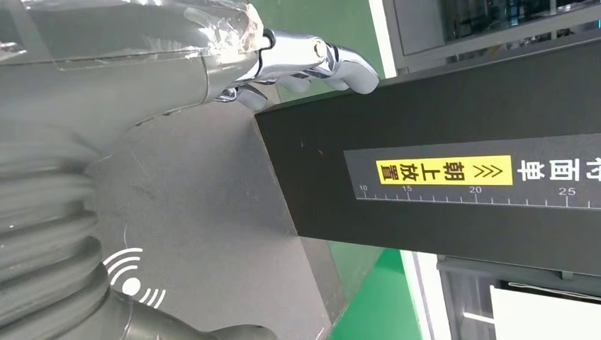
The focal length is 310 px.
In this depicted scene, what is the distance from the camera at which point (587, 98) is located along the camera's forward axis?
0.153 m

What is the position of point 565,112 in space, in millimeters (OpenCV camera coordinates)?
(140, -31, 160)

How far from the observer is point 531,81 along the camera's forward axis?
163mm

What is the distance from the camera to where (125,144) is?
0.671 feet

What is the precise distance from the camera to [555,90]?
0.158m

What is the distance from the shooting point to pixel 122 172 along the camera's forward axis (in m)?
0.202

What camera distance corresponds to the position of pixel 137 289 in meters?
0.207

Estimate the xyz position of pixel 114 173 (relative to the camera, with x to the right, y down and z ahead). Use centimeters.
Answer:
(-12.1, 0.1, 19.8)

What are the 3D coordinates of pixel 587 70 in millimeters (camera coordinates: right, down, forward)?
(140, -50, 149)

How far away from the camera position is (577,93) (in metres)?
0.154

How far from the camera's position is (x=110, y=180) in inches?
7.70

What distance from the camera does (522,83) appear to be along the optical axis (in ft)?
0.543
